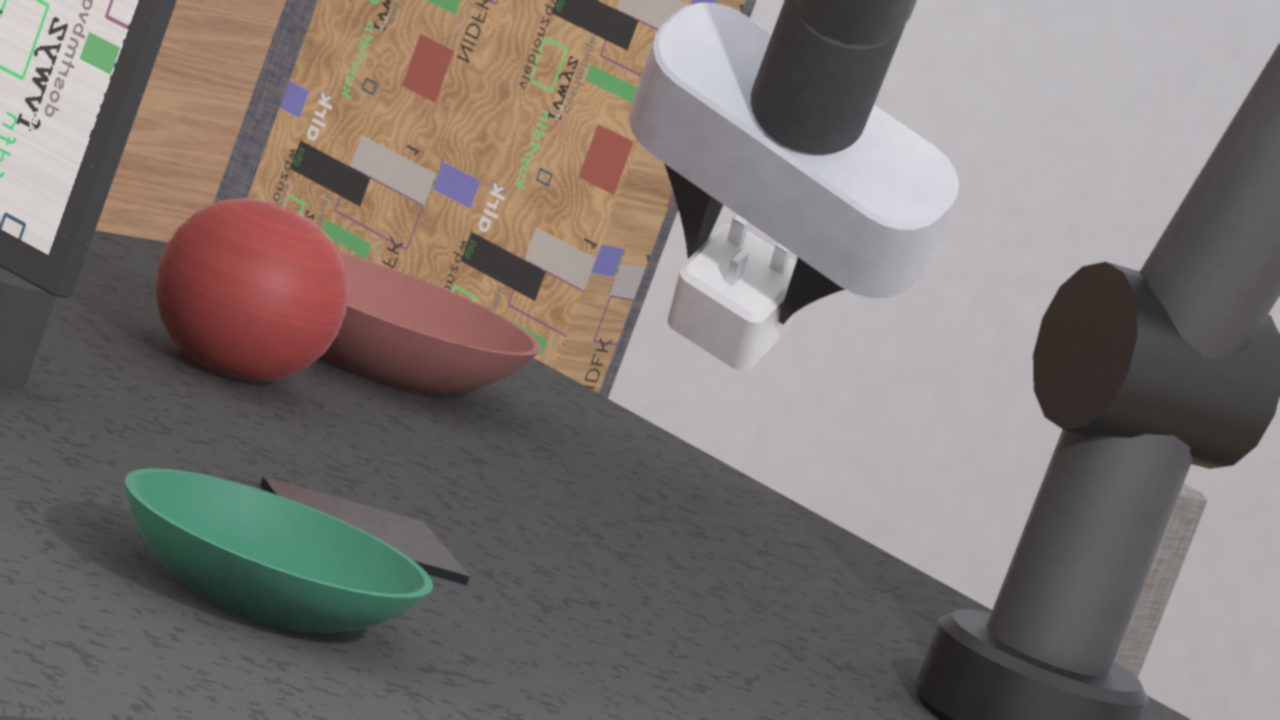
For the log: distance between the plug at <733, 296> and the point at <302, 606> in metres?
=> 0.5 m
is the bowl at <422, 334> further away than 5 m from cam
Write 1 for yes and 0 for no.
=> 0
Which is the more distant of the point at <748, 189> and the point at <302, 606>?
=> The point at <748, 189>
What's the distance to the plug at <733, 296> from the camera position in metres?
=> 2.4 m
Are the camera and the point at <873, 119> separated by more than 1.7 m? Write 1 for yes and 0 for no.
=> 1
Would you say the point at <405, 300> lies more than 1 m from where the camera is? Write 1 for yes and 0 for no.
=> 1
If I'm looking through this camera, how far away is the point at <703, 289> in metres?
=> 2.4 m
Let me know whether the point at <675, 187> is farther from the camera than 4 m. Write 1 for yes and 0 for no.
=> 0
